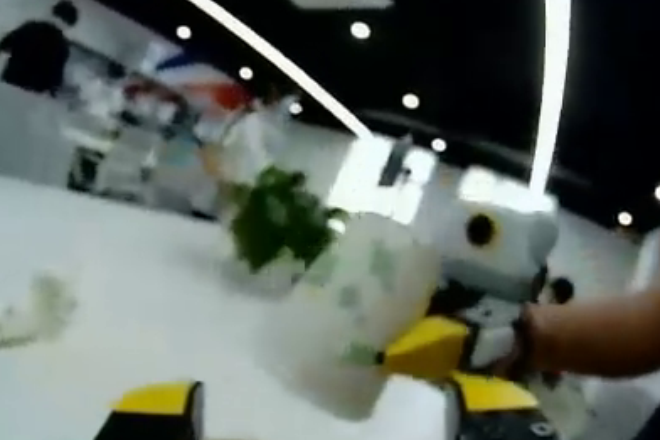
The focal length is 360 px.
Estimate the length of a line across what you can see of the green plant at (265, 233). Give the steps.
True span ≈ 23.6 cm
Opposite edges: (241, 258), (308, 191)
Span in pixels = √((308 - 241)² + (258 - 191)²) = 95 px
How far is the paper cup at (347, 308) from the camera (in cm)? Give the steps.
True span ≈ 4.7 cm
Opposite edges: (298, 283), (398, 335)
Span in pixels = √((398 - 298)² + (335 - 283)²) = 113 px
Depth = focal length × true span / span in pixels = 360 × 4.7 / 113 = 15.0 cm
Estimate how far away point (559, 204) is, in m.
4.574
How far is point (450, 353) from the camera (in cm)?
14.7
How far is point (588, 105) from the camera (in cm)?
245.2
